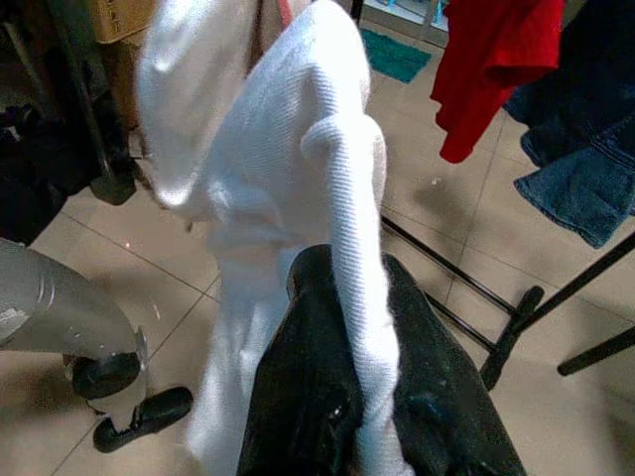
For the point at (441, 255) versus the point at (326, 347), closer to the camera is the point at (326, 347).
For the point at (56, 118) versus the point at (362, 447), closer to the camera is the point at (362, 447).
For the point at (388, 412) versus the point at (590, 199), closer to the camera is the point at (388, 412).
Relative to the camera, the point at (557, 299) sits at a depth of 80.9 cm.
